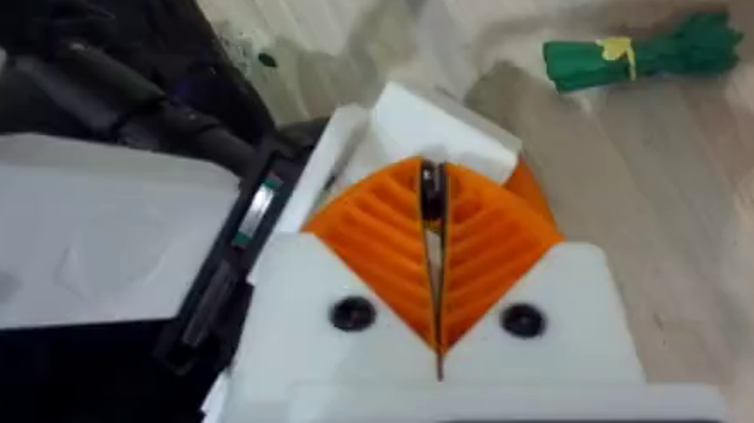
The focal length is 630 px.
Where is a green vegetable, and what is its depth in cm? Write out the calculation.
Pixel: (641, 57)
Edge pixels: (543, 63), (742, 38)
Apparent size = sqrt((742 - 543)^2 + (63 - 38)^2) = 201 px
Actual size ≈ 9.9 cm
Distance from the camera = focal length * actual size / apparent size = 630 * 9.9 / 201 = 31.0 cm
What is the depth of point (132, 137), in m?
0.233
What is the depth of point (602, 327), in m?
0.114
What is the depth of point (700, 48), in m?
0.316
